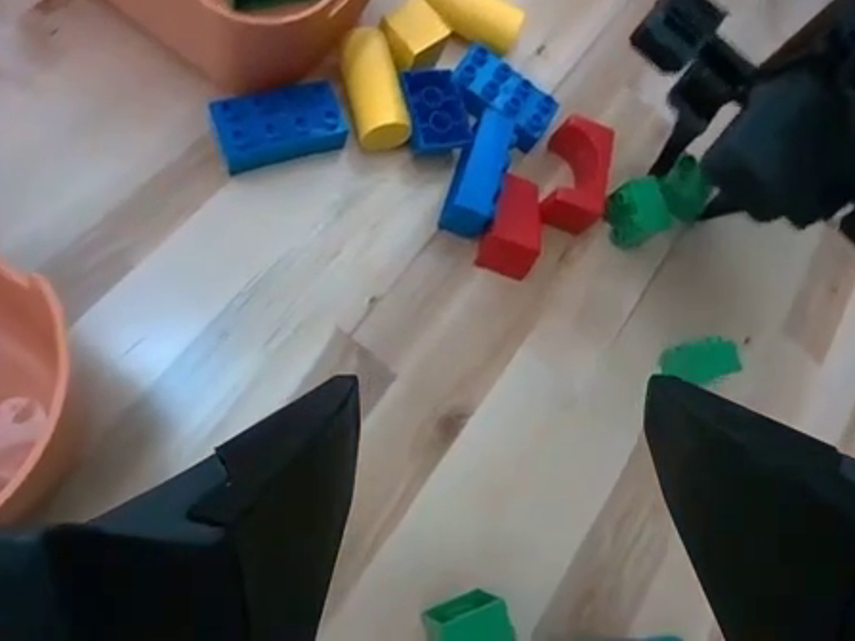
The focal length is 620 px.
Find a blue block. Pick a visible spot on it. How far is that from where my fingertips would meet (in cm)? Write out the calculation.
Where the fingertips would meet: pixel (501, 411), depth ≈ 11.0 cm
Blue block: pixel (283, 124), depth ≈ 31.4 cm
Forward = object depth − fingertip depth = 31.4 − 11.0 = 20.4 cm
Right of the fingertips ≈ -9.2 cm
Down from the fingertips ≈ -11.0 cm
Straight-line distance = √(forward² + right² + down²) = √(20.4² + (-9.2)² + (-11.0)²) = 24.9 cm
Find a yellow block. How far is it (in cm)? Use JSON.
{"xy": [483, 18], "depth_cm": 36.9}
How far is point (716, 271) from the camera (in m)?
0.404
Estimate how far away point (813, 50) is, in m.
0.282
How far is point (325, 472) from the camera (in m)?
0.085
